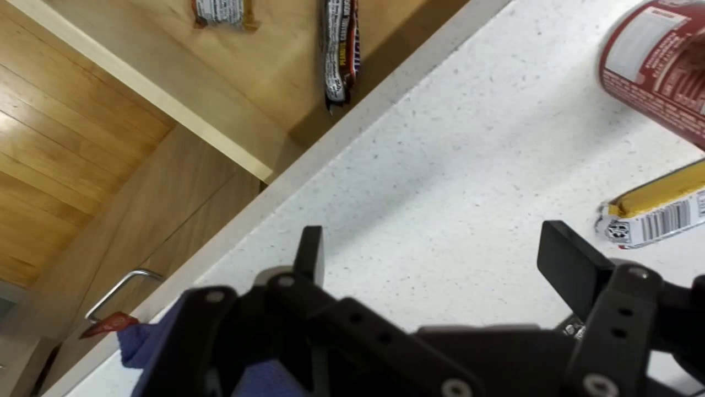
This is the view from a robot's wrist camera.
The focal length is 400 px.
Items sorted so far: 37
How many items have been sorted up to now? So far, 37 items have been sorted.
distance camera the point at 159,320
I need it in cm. I'd estimate 28.8 cm.
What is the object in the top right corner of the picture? A can lying on its side
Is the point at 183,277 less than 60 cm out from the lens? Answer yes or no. Yes.
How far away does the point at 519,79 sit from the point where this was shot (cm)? The camera is 22.6 cm from the point at 519,79.
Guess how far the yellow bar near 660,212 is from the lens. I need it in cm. Its depth is about 29.1 cm.
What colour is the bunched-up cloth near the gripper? The cloth is a dark bluish purple.
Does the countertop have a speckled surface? Yes, it's speckled.
